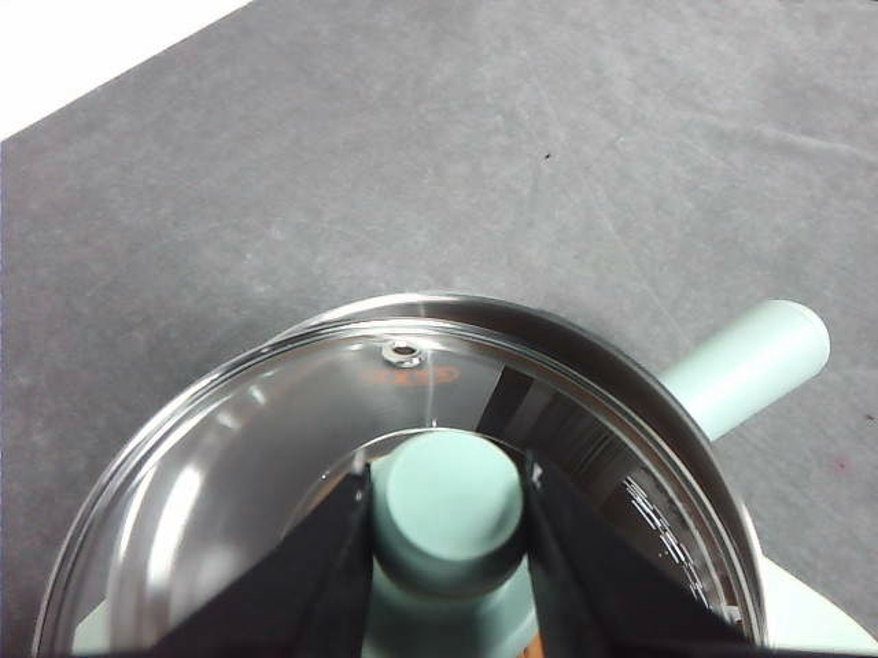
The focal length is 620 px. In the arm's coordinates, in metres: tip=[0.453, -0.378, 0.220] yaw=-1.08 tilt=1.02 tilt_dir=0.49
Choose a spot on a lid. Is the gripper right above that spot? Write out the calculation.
Lid: at (233, 462)
Spot straight below the gripper: (454, 479)
Error right in the image ≈ -0.058 m
Error up in the image ≈ 0.022 m
Image right, in the arm's axes = (cos(yaw), sin(yaw)) = (cos(-1.08), sin(-1.08)) = (0.471, -0.882)
Image up, in the arm's axes = (-sin(yaw), cos(yaw)) = (0.882, 0.471)
Move = error right × image right + error up × image up = -0.058 × (0.471, -0.882) + 0.022 × (0.882, 0.471) = (-0.008, 0.062) m
Target = tip + move = (0.453, -0.378) + (-0.008, 0.062) = (0.445, -0.316) m
Distance to move = √((-0.008)² + 0.062²) = 0.063 m
Lined up (within 0.02 m)? 0.063 ≥ 0.02, so no
